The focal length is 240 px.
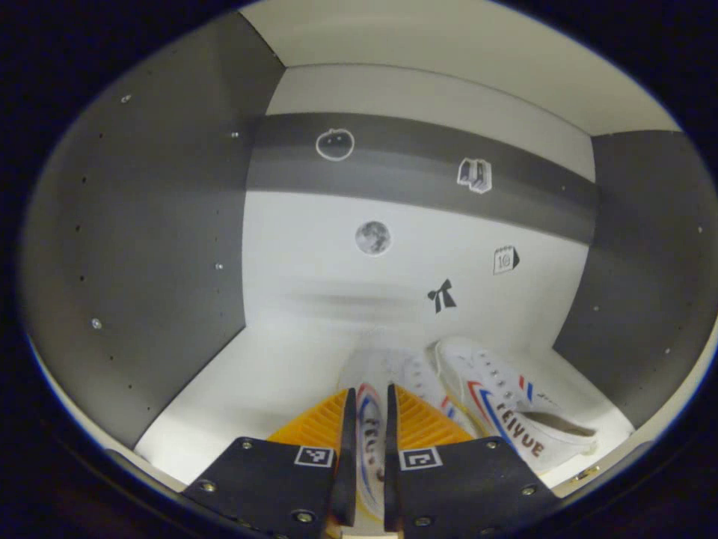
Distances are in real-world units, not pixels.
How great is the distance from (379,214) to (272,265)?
14.9cm

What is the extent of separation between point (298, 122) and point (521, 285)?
1.217 ft

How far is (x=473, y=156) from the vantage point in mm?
223

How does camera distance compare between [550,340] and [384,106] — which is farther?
[550,340]

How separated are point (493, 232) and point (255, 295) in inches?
12.45

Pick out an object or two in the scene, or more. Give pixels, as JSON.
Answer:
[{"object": "shoe cabinet", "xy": [143, 247]}, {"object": "white shoe", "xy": [369, 449]}]

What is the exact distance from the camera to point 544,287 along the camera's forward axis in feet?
0.866

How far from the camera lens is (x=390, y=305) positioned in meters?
0.285

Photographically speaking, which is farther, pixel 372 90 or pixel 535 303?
pixel 535 303

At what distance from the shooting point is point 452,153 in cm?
22.5

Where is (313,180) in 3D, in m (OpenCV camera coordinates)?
(-0.053, -0.114, 0.251)

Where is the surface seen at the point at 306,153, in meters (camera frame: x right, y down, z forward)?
(-0.063, -0.151, 0.241)

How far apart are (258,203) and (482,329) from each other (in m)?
0.347

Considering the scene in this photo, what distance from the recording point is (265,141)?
0.238 metres

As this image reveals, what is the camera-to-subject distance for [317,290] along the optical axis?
0.288 metres

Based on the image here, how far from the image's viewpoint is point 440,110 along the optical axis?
209mm

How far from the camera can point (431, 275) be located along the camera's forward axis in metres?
0.270
